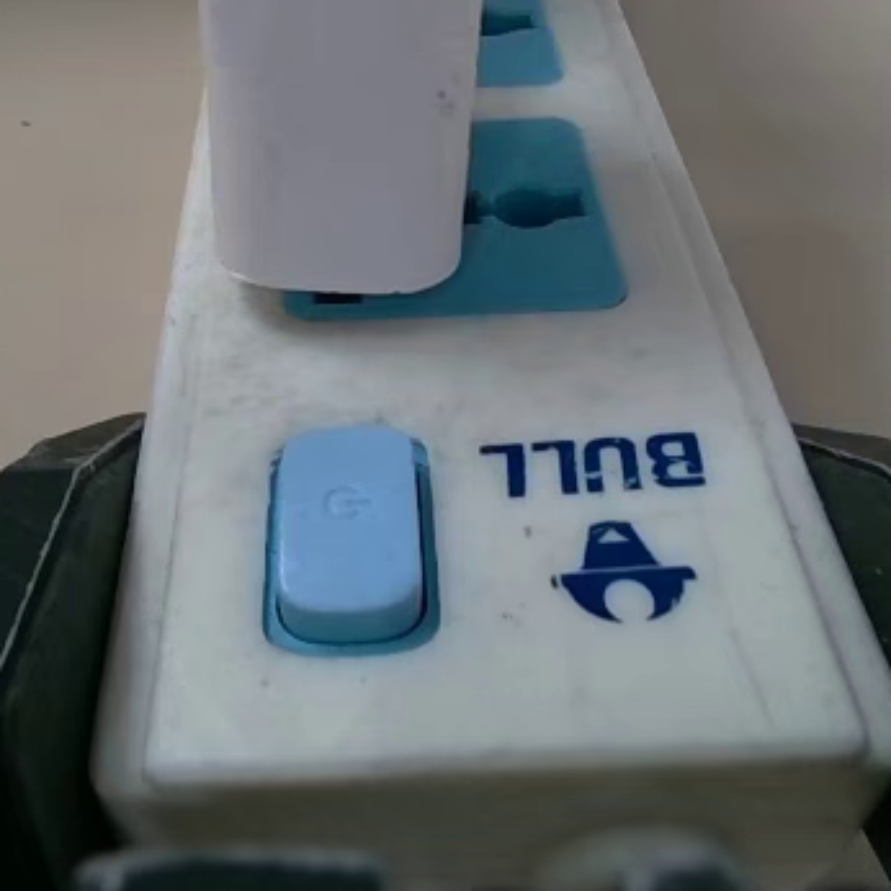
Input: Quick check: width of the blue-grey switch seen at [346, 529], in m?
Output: 0.011 meters, roughly.
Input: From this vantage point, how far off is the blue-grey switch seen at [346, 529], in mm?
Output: Close to 74 millimeters.
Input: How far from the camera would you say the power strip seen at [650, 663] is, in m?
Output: Roughly 0.068 meters.
